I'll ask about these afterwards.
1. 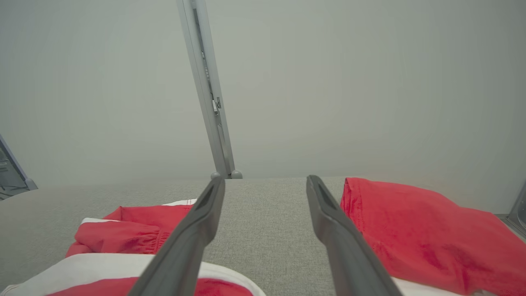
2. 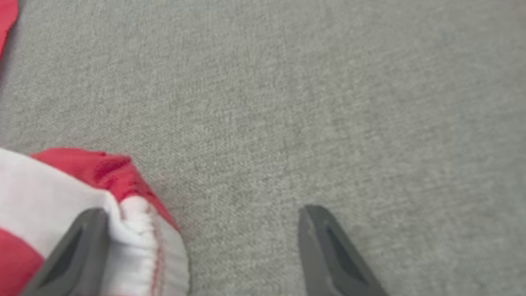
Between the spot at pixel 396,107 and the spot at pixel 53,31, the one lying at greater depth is the spot at pixel 53,31.
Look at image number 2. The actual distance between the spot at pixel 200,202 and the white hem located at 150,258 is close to 2.1 cm.
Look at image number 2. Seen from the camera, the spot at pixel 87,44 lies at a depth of 18.1 cm.
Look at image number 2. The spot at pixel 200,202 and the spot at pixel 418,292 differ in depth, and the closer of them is the spot at pixel 418,292.
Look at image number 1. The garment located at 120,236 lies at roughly 21.8 cm from the camera.
